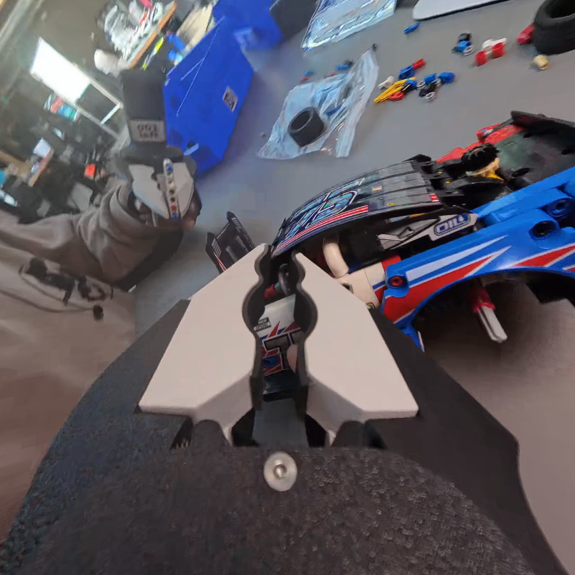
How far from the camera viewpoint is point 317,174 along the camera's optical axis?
0.319 m

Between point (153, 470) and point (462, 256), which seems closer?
point (153, 470)

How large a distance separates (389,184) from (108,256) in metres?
0.469

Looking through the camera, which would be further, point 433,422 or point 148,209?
point 148,209

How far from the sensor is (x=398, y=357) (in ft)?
0.255

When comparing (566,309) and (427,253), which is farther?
(566,309)

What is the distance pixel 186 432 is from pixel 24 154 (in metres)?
6.230

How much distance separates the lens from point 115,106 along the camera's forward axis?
4.193 m

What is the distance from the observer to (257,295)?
10.2 cm

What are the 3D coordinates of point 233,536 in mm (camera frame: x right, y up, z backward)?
(-8, -37, -44)

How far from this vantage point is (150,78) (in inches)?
11.60

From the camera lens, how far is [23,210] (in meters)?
0.722

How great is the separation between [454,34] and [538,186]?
11.53 inches

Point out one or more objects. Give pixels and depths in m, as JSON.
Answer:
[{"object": "lego car", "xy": [454, 241], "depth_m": 0.105}, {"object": "white beam", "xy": [169, 187], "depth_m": 0.258}, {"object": "larger tyre", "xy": [573, 17], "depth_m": 0.184}, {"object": "worktop", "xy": [544, 411], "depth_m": 0.142}, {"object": "black tyre", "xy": [306, 127], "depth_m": 0.335}]

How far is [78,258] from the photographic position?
461mm

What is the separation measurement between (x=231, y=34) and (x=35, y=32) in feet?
20.549

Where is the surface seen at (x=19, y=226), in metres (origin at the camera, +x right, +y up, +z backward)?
(-0.417, 0.096, -0.426)

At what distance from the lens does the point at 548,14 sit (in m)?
0.200
